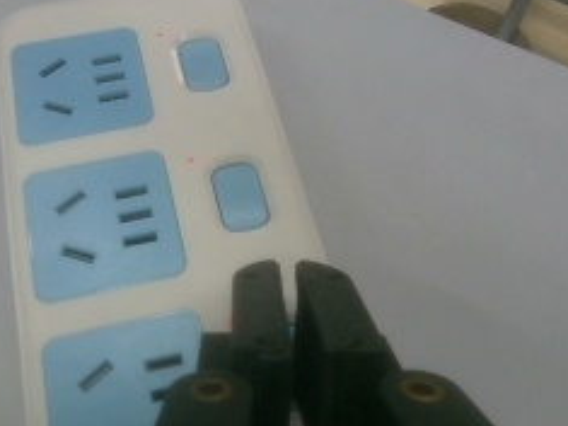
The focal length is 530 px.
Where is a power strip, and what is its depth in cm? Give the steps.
Position in the image: (102, 187)
Opposite edges: (12, 237), (305, 209)
Size in the image = √((305 − 12)² + (237 − 209)²) = 294 px
Real size ≈ 6.9 cm
Distance = focal length × real size / size in the image = 530 × 6.9 / 294 = 12.4 cm
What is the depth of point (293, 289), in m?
0.097
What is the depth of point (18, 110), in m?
0.134
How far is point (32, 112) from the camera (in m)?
0.134
